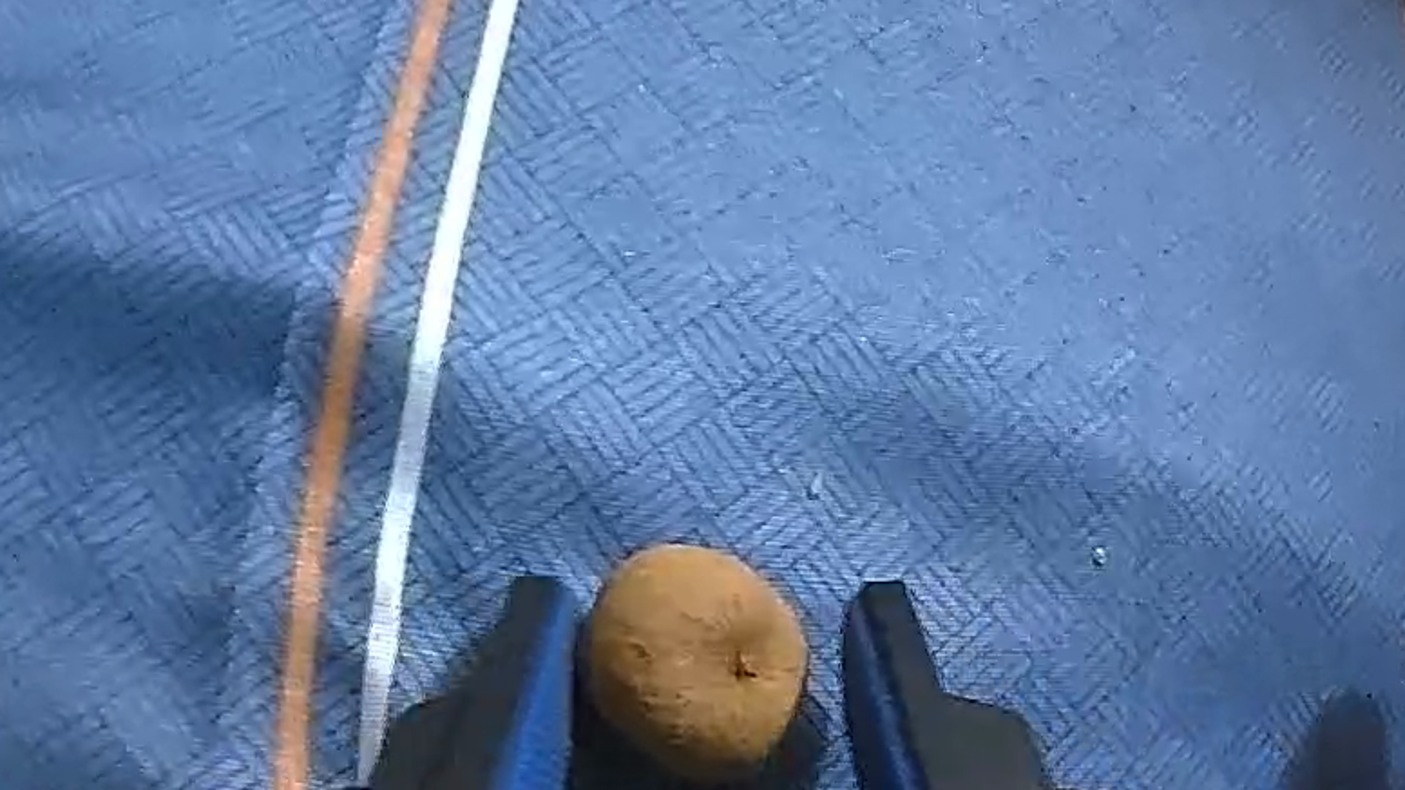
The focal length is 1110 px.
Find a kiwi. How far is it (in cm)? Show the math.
Position in the image: (694, 685)
Opposite edges: (591, 610), (800, 714)
Apparent size = sqrt((800 - 591)^2 + (714 - 610)^2) = 233 px
Real size ≈ 2.5 cm
Depth = focal length * real size / apparent size = 1110 * 2.5 / 233 = 11.9 cm
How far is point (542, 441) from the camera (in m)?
0.134
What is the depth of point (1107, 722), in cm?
14.1
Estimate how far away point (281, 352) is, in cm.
12.8
